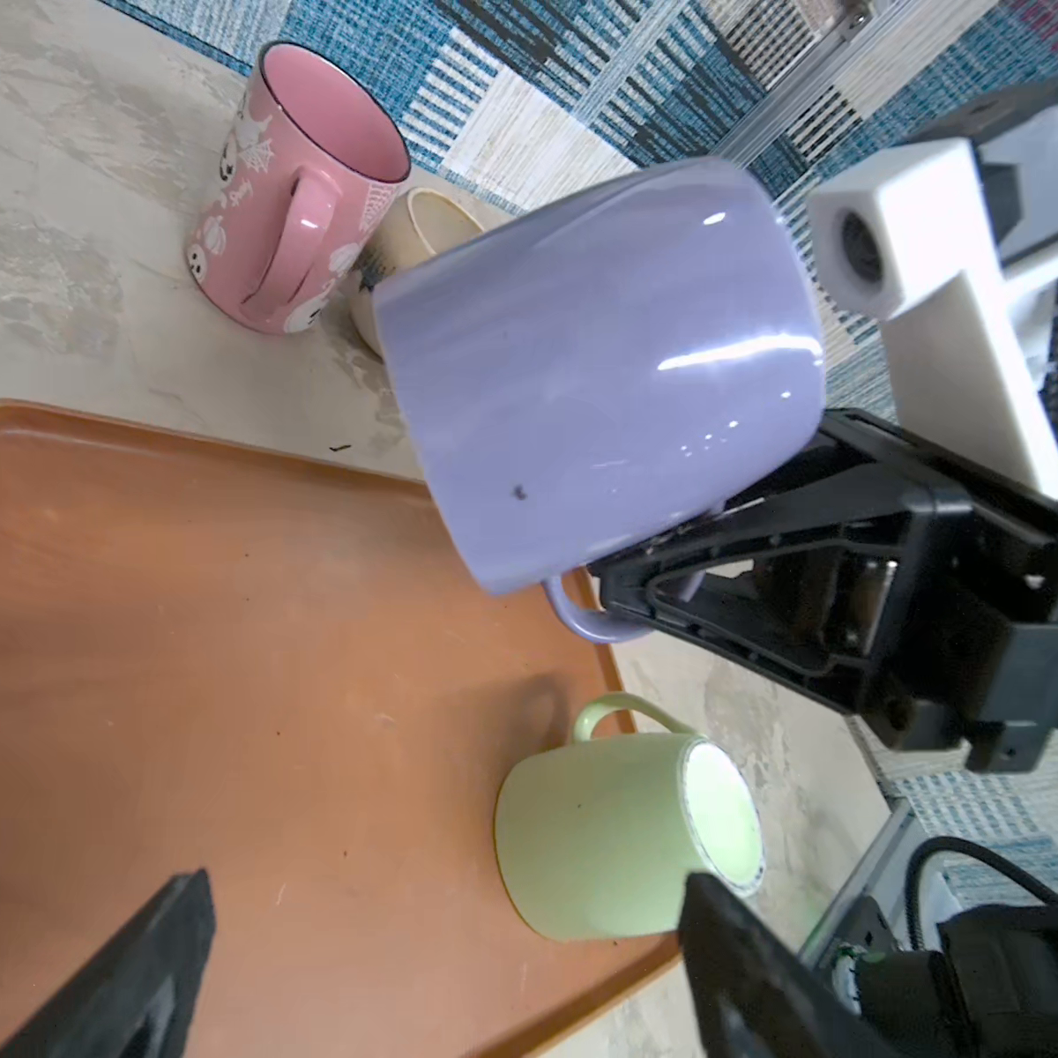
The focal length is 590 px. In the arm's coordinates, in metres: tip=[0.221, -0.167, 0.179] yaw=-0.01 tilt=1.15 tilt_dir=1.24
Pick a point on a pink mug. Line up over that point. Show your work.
Pink mug: at (234, 219)
Going straight down, the gripper lands at: (162, 895)
Error right in the image ≈ -0.044 m, after correcting for the viewing angle (in raw pixels, the point is right of the landing spot)
Error up in the image ≈ 0.282 m
Image right, in the arm's axes = (cos(yaw), sin(yaw)) = (cos(-0.01), sin(-0.01)) = (1.000, -0.010)
Image up, in the arm's axes = (-sin(yaw), cos(yaw)) = (0.010, 1.000)
Move = error right * image right + error up * image up = -0.044 * (1.000, -0.010) + 0.282 * (0.010, 1.000) = (-0.041, 0.282) m
New position = tip + move = (0.221, -0.167) + (-0.041, 0.282) = (0.180, 0.115) m
Length of the move = sqrt((-0.041)^2 + 0.282^2) = 0.285 m
Lined up before the move (within 0.02 m)? 0.285 >= 0.02, so no
